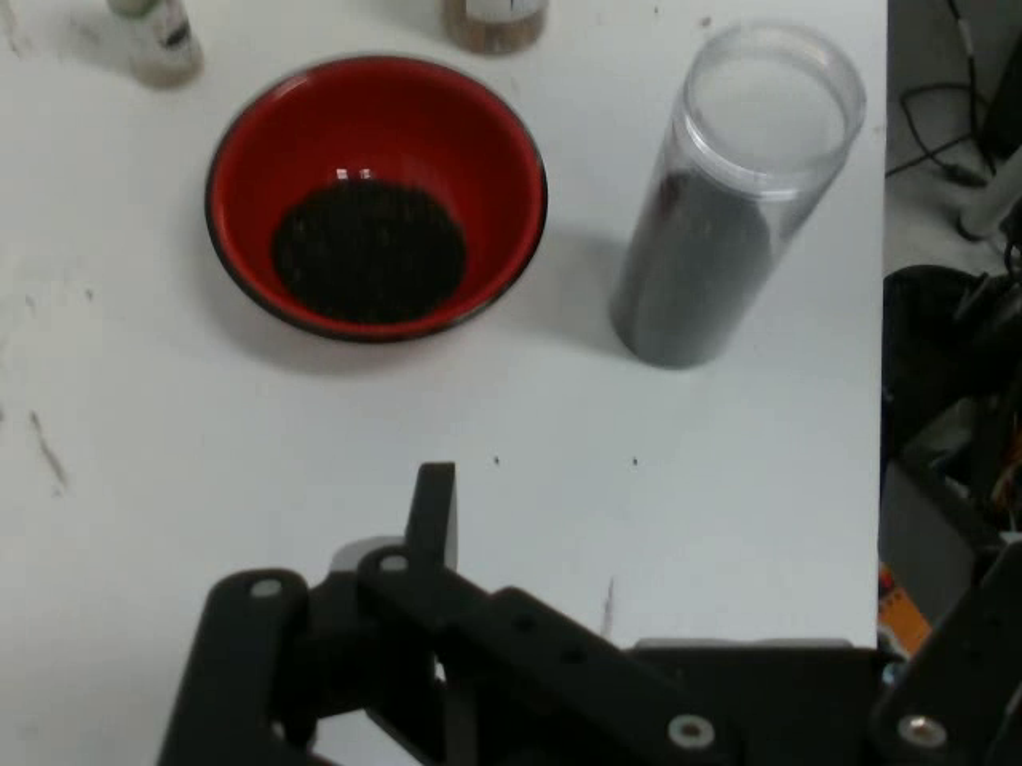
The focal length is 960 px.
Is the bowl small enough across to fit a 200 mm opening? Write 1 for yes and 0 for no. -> 1
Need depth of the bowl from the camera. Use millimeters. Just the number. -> 503
